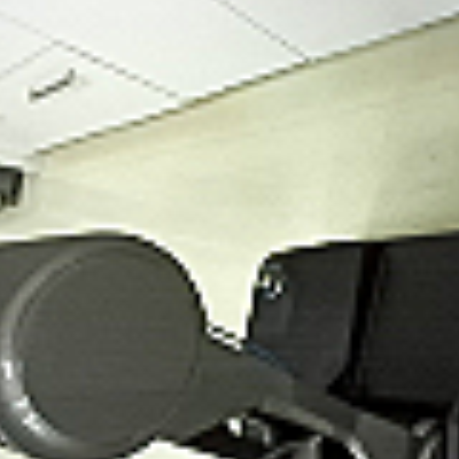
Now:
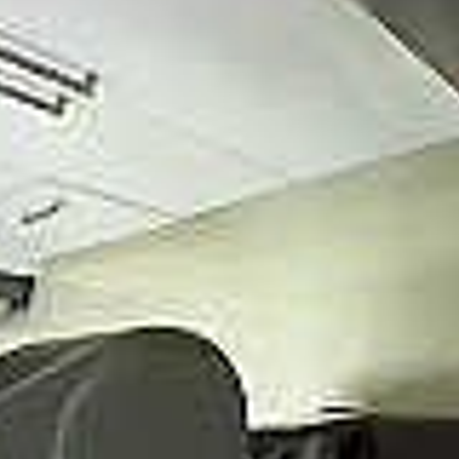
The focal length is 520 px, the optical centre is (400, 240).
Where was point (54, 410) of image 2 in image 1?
moved
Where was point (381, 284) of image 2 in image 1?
[385, 153]
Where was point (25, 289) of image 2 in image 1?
[14, 183]
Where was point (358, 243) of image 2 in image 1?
[363, 119]
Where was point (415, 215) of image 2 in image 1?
[419, 91]
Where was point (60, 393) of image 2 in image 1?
moved
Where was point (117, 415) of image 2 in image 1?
moved
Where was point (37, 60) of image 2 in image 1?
out of view
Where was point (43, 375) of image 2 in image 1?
moved
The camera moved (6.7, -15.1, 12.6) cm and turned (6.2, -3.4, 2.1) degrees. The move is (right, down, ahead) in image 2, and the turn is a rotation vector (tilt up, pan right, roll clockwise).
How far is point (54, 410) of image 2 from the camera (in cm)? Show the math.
Match in image 1: it moved, so can't triangulate
Estimated depth ≈ 24.7 cm
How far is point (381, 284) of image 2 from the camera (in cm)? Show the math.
Match in image 1: (385, 153)
Lens distortion: small
With the camera's turn undone = (385, 153) rotated by (-6.2, 3.4, -2.1) degrees = (414, 210)
Shift in y = 210 − 284 = -74 px
Pixels from centre = 210 − 240 = -30 px
Depth = (focal length × move down − pixels from centre × move ahead) / shift = (520 × (-15.1) − (-30) × 12.6) / (-74) = (-7852 − (-378)) / (-74) = -7474 / (-74) = 101.0 cm
